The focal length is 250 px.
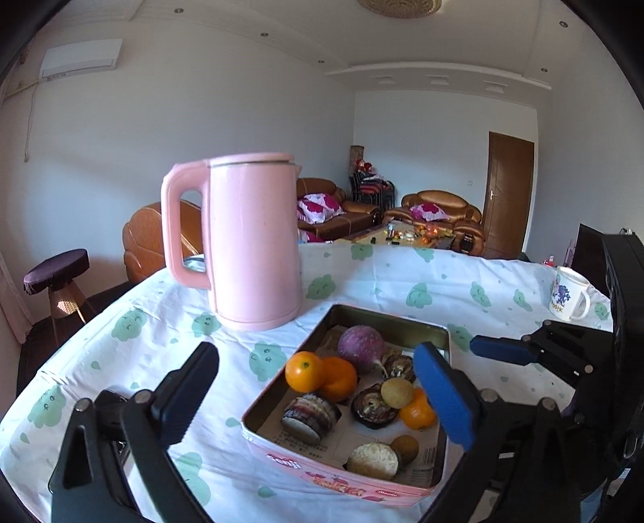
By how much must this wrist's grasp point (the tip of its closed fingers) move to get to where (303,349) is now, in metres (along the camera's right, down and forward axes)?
(-0.011, 0.038, 0.104)

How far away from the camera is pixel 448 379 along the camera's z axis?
0.077 meters

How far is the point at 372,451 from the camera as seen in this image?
12.8 cm

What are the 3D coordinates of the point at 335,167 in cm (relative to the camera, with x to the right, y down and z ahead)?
(36.7, -191.0, 404.7)

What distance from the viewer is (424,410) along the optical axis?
0.169 meters

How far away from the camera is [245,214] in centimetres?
27.1

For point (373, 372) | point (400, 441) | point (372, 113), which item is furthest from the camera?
point (372, 113)

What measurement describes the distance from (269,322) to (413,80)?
452.3 centimetres

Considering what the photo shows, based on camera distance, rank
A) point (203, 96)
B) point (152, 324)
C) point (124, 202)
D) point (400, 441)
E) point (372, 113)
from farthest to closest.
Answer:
point (372, 113), point (203, 96), point (124, 202), point (152, 324), point (400, 441)

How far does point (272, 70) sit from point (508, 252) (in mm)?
4669

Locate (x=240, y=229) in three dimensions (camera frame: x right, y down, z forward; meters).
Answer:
(-0.088, -0.054, 0.276)

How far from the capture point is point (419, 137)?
3.583 m

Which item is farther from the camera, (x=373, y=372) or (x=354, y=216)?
(x=354, y=216)

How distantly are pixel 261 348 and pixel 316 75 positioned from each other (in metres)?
4.252

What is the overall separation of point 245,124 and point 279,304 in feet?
9.400

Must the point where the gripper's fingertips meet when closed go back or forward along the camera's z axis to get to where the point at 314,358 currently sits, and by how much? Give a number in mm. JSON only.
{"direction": "forward", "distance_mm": 55}

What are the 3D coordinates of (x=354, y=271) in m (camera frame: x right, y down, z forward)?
(0.071, -0.006, 0.440)

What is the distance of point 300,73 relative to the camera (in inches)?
107.38

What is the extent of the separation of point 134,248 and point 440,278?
183.9 centimetres

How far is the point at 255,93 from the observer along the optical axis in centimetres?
234.6

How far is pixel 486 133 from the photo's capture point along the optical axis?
9.462 ft

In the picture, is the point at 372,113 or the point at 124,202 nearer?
the point at 124,202

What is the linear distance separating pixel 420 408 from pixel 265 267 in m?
0.234

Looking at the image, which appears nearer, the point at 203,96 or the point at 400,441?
the point at 400,441

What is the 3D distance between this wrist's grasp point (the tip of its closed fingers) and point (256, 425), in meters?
0.112

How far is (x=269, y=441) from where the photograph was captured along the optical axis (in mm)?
132

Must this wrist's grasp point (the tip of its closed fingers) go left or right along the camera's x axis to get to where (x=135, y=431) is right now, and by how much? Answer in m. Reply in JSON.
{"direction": "left", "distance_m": 0.051}
